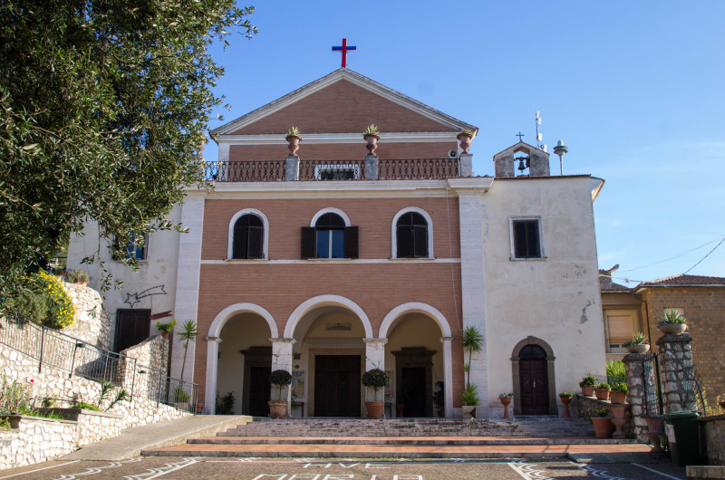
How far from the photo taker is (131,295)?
20.3m

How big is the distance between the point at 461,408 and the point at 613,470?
879 cm

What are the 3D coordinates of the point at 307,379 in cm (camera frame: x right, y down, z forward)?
(-180, 459, 2175)

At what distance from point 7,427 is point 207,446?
3925 millimetres

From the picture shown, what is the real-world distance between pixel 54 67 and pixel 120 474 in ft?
19.2

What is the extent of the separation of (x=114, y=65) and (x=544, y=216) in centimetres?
1434

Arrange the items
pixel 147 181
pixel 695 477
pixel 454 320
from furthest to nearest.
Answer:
1. pixel 454 320
2. pixel 147 181
3. pixel 695 477

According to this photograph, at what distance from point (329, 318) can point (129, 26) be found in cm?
1354

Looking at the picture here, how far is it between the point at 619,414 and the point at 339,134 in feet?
42.6

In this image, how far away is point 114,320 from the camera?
20.1m

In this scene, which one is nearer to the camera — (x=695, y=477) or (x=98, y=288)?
(x=695, y=477)

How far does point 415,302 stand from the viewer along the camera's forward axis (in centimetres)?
1991

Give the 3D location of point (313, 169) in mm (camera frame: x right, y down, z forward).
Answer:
(-1670, -2375, 22453)

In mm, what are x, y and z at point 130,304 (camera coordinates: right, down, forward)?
(-7061, 1976, 20250)

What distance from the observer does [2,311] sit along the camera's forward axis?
980 centimetres

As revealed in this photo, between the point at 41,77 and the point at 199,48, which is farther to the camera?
the point at 199,48

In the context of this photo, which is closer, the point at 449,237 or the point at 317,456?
the point at 317,456

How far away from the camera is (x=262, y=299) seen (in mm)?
20094

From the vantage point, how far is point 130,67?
1076 cm

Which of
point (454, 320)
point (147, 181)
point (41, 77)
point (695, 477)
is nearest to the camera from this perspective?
point (695, 477)

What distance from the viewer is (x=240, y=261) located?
20328mm

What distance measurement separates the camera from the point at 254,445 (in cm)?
1352

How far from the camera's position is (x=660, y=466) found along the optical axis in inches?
413
